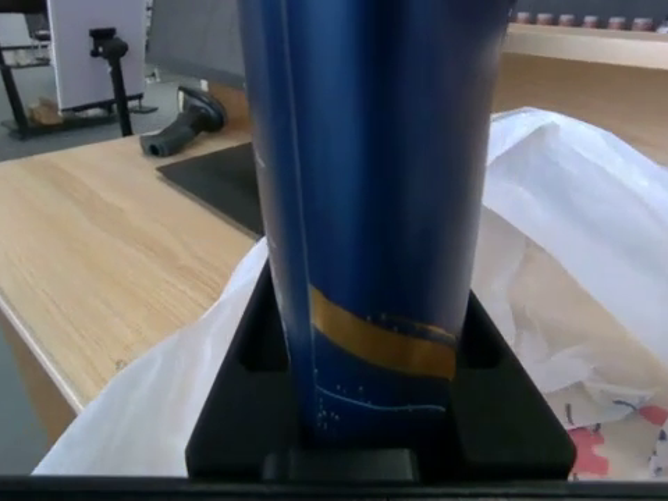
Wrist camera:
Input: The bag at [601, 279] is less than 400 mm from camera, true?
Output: Yes
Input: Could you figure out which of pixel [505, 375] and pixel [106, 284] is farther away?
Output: Pixel [106, 284]
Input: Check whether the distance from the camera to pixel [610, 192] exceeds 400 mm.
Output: No
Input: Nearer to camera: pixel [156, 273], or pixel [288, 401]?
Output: Pixel [288, 401]
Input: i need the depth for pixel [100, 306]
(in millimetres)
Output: 349 mm
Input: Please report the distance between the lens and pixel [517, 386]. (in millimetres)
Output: 76 mm
